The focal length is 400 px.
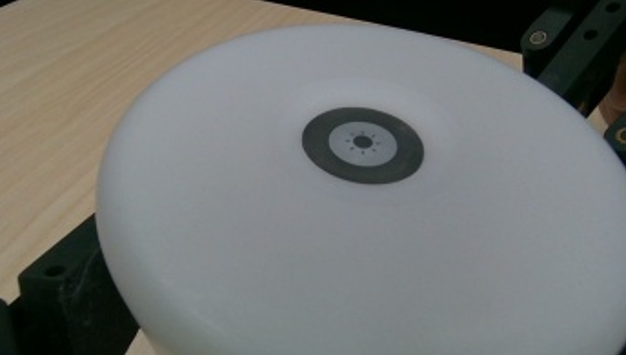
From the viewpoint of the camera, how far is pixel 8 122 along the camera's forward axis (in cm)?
25.0

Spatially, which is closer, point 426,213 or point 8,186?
point 426,213

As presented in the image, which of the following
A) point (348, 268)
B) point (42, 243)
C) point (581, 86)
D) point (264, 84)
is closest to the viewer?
point (348, 268)

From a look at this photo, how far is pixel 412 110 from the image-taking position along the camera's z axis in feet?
0.214

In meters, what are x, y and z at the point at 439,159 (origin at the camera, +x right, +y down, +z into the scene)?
(0.018, -0.003, 0.057)

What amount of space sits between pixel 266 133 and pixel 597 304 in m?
0.045

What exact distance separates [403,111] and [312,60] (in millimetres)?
20

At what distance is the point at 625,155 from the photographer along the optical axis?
10.8 cm

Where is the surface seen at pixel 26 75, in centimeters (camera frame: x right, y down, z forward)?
(-21.5, -7.7, 29.0)

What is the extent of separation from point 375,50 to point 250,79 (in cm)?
2.6

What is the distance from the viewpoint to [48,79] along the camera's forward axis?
28.8cm

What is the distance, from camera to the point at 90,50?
32.0cm

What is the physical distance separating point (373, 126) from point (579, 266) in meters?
0.032

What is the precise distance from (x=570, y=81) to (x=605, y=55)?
0.048 feet

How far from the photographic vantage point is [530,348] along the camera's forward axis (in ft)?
0.128

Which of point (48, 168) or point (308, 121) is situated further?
point (48, 168)

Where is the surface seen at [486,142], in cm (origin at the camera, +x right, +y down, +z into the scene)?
(2.6, -0.5, 6.0)

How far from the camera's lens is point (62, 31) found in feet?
1.114

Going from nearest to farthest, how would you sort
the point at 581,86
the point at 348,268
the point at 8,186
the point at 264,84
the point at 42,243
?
the point at 348,268 → the point at 264,84 → the point at 581,86 → the point at 42,243 → the point at 8,186

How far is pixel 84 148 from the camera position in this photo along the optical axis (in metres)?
0.236

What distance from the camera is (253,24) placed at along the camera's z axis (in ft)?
1.197

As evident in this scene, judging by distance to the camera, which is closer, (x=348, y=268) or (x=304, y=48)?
(x=348, y=268)
